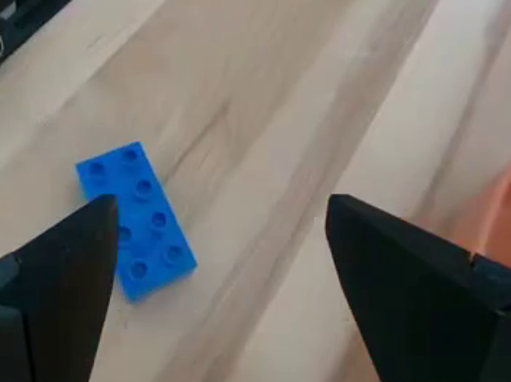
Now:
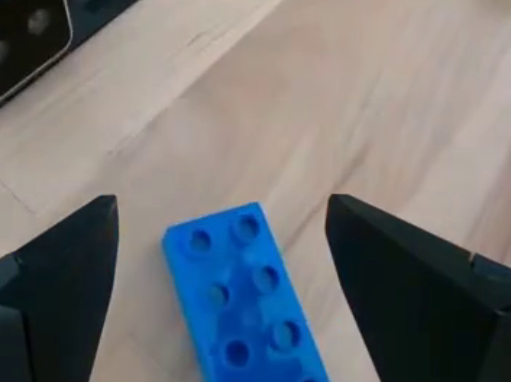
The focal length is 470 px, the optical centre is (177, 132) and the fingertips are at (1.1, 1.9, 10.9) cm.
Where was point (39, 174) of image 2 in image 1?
out of view
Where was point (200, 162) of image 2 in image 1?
[105, 122]
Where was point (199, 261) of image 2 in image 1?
[97, 182]
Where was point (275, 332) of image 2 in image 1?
[148, 219]
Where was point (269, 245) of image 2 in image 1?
[145, 167]
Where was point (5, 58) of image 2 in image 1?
out of view
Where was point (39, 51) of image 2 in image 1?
out of view
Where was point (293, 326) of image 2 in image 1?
[161, 215]
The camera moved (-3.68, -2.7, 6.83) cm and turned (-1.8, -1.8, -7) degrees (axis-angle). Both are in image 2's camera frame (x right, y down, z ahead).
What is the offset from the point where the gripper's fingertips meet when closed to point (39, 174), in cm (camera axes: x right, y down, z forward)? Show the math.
Same point in image 1: out of view, so can't triangulate
Depth by eye ≈ 16.6 cm
Right of the camera = (x - centre x) · depth / focal length = (39 - 177) · 16.6 / 470 = -4.9 cm
Down from the camera = (y - centre y) · depth / focal length = (174 - 132) · 16.6 / 470 = 1.5 cm
Offset = (right, down, depth) - fingertips = (-4.9, 1.5, 16.6) - (1.1, 1.9, 10.9) = (-6.0, -0.4, 5.7) cm
Would the fingertips close on that exact spot? no
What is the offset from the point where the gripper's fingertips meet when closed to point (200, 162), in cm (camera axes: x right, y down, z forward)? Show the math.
Same point in image 1: (105, 122)
Lens distortion: small
Without the rotation = (105, 122) rotated by (1.8, 1.8, 7) degrees = (123, 100)
Parallax in x = 123 - 200 = -77 px
Pixels from centre = 123 - 177 = -54 px
Depth = (focal length · move right - pixels from centre · move ahead) / parallax = (470 · (-3.68) - (-54) · 6.83) / (-77) = (-1729.6 - (-368.82)) / (-77) = -1360.78 / (-77) = 17.7 cm
Right of the camera = (x - centre x) · depth / focal length = (200 - 177) · 17.7 / 470 = 0.9 cm
Down from the camera = (y - centre y) · depth / focal length = (162 - 132) · 17.7 / 470 = 1.1 cm
Offset = (right, down, depth) - fingertips = (0.9, 1.1, 17.7) - (1.1, 1.9, 10.9) = (-0.2, -0.8, 6.8) cm
Would the fingertips close on that exact spot? no
